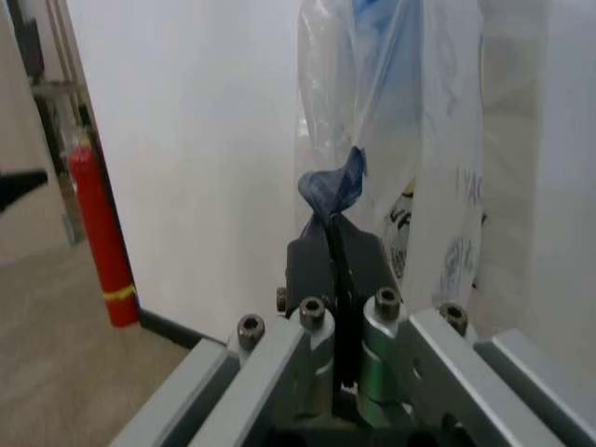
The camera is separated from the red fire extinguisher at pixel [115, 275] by 91 centimetres.
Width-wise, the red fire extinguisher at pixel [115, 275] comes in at 9 centimetres.
